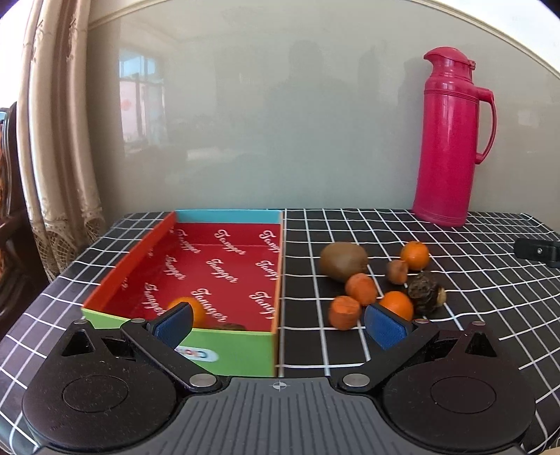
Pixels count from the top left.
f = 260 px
the kiwi located at [343, 259] grasp width (cm): 6
less depth (the cardboard box vs the small brown fruit located at [397, 269]): small brown fruit
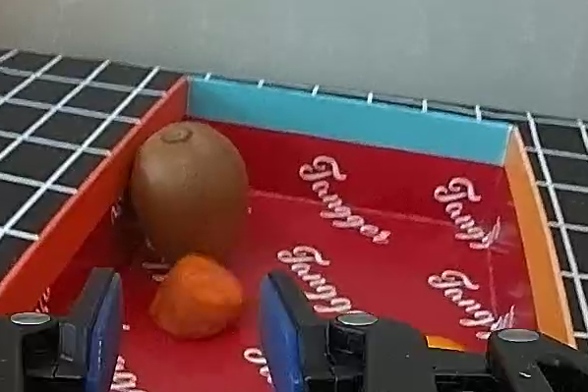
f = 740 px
the small orange-brown fruit located at [195, 303] grasp width (cm): 3
